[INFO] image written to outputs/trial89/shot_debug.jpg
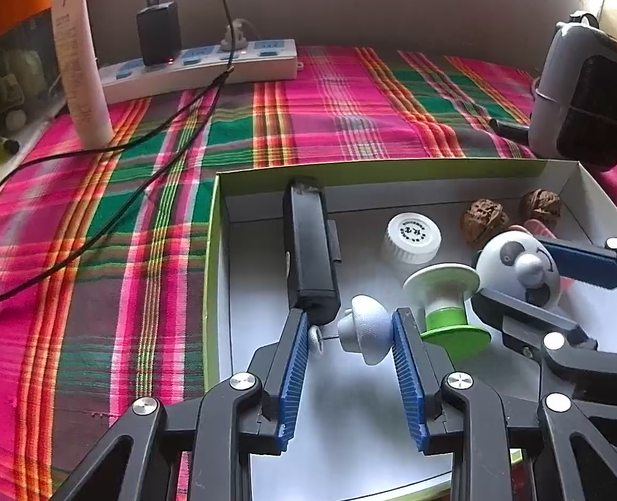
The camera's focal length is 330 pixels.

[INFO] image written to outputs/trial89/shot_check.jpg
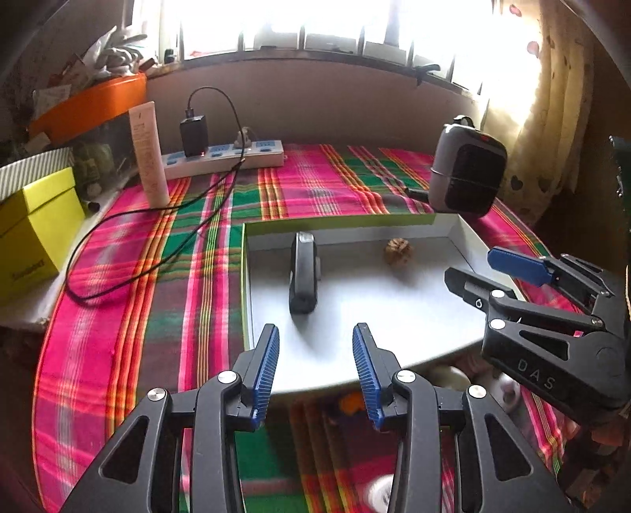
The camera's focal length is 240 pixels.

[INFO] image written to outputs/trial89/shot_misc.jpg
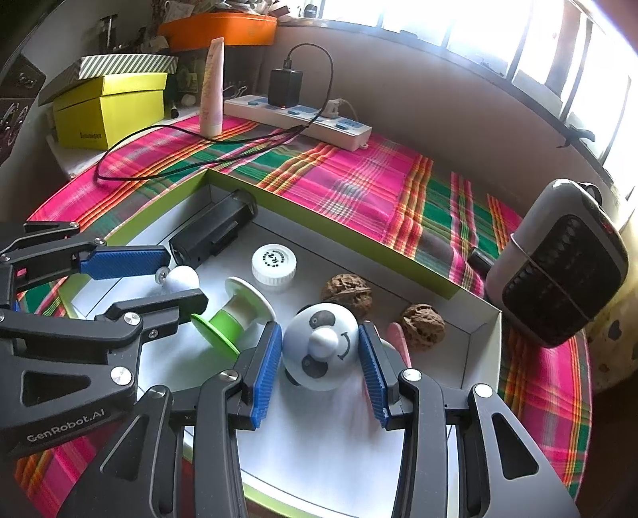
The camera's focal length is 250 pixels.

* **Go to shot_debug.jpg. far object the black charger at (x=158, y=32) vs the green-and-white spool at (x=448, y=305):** the black charger
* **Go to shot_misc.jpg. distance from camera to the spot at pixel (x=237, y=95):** 43.2 centimetres
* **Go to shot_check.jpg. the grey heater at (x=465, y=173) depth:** 25.6 centimetres
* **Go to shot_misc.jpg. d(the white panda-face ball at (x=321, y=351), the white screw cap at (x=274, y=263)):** 6.1 centimetres
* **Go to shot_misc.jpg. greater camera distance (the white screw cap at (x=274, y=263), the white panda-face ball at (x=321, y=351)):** the white screw cap
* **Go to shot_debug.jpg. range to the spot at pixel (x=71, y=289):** 15.0 centimetres
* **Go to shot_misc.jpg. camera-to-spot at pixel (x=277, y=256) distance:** 14.4 centimetres
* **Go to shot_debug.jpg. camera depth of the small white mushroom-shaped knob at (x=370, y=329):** 10.5 centimetres
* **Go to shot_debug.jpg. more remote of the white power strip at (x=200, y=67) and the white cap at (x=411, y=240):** the white power strip
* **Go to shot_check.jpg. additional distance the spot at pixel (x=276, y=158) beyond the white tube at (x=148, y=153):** 14.0 centimetres
